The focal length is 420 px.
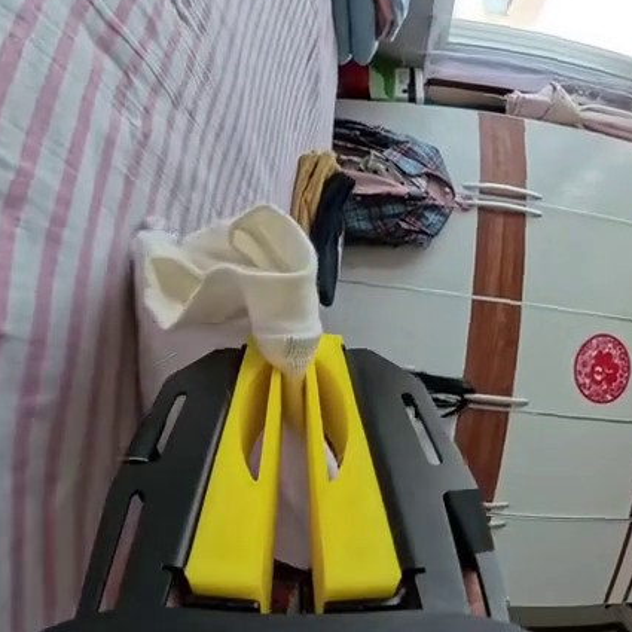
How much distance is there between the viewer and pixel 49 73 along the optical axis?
0.572 ft

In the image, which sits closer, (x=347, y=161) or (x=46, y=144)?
(x=46, y=144)

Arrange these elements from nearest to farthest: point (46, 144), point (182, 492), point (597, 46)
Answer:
point (182, 492) → point (46, 144) → point (597, 46)

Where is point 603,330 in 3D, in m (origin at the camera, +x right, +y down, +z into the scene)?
(1.187, 0.051, 1.506)

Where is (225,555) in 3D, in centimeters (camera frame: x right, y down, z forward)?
(-1.5, 4.1, 6.3)

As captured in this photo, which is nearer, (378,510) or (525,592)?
(378,510)

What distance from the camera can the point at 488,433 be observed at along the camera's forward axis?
4.985ft

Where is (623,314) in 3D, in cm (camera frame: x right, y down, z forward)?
(130.0, -1.7, 150.2)

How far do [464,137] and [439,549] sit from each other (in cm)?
187.8

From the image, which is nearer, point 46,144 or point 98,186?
point 46,144

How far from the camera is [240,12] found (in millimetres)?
401

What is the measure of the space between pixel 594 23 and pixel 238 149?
7.290 ft

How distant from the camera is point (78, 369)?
0.764 feet

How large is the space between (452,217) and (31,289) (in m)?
1.629

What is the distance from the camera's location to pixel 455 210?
161.2 cm

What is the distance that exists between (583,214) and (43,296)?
192.9 cm

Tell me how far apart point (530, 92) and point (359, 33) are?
118.1 centimetres

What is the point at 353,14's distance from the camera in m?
0.987

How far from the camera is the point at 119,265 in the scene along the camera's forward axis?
0.262 metres

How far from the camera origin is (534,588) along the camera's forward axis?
1.431m

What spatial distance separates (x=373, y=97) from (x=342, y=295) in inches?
35.28

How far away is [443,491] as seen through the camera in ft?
0.248

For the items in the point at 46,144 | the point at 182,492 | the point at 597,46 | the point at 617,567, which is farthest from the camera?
the point at 597,46
